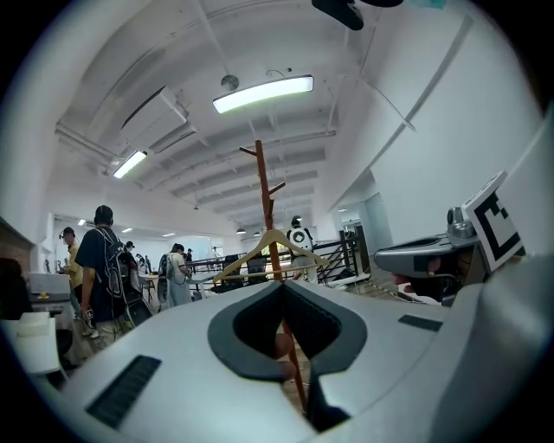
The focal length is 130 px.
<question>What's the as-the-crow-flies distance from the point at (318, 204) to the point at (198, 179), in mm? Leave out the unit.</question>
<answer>4294</answer>
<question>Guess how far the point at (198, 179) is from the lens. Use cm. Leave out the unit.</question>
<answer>359.9</answer>
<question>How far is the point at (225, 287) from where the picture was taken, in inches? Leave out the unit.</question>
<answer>100.0</answer>
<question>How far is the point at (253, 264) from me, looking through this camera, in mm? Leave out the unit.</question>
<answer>2833</answer>
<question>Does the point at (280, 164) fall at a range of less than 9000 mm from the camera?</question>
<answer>yes</answer>
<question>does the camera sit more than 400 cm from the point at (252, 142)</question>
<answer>no</answer>
